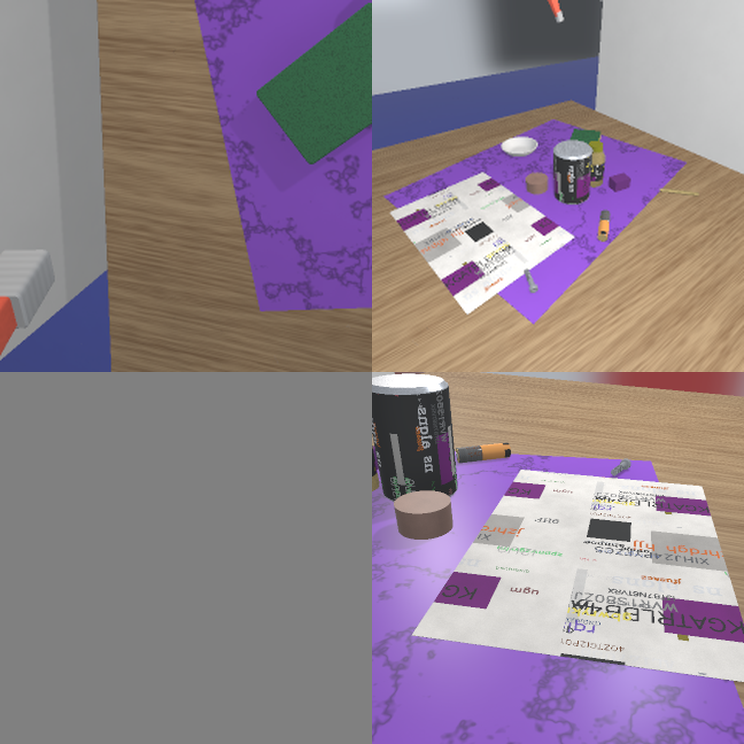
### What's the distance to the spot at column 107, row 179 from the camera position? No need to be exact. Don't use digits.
Fifty-four centimetres.

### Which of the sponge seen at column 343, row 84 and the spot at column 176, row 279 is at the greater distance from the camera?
The spot at column 176, row 279.

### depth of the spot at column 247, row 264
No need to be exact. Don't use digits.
Fifty-one centimetres.

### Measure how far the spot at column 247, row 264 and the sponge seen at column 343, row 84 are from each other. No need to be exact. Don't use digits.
Twenty-one centimetres.

